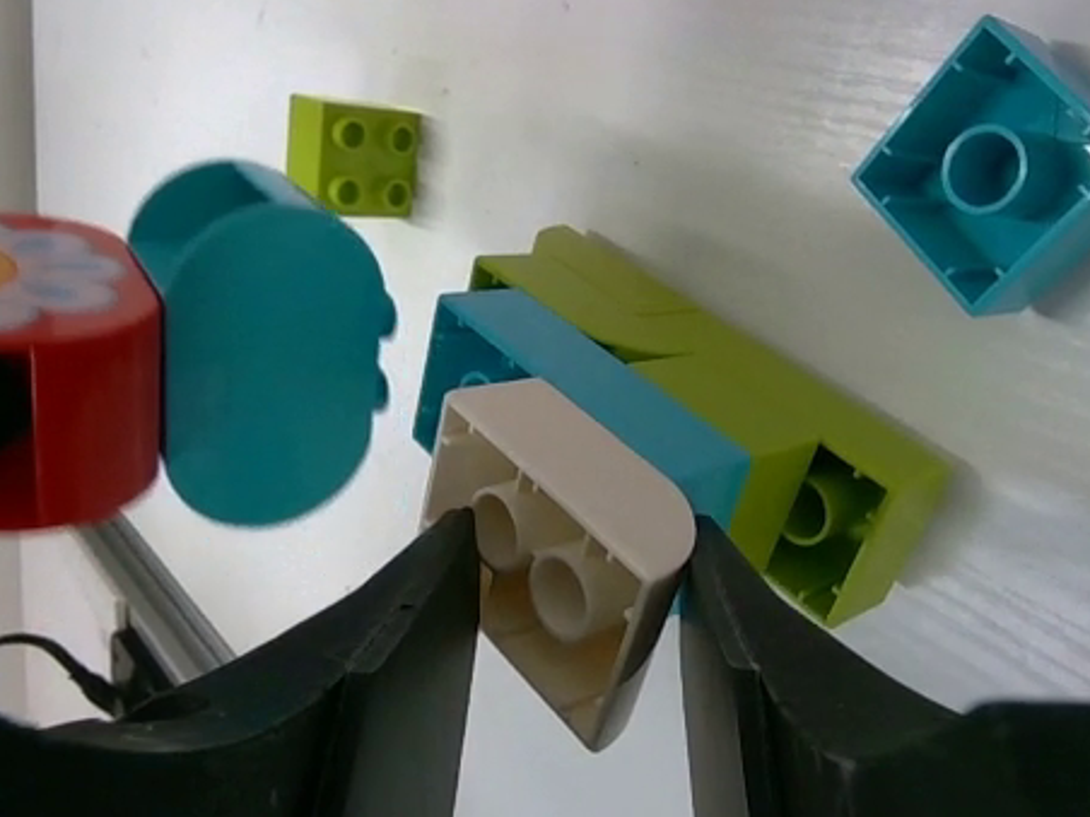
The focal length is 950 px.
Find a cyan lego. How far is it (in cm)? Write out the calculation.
Position in the image: (1011, 169)
Opposite edges: (923, 90), (1086, 253)
Span in the image = sqrt((1086 - 923)^2 + (253 - 90)^2) = 231 px
True span: about 3.5 cm
Distance from the camera = focal length * true span / span in the image = 950 * 3.5 / 231 = 14.4 cm
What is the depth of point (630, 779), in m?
0.244
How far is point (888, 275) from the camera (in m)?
0.176
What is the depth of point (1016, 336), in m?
0.160
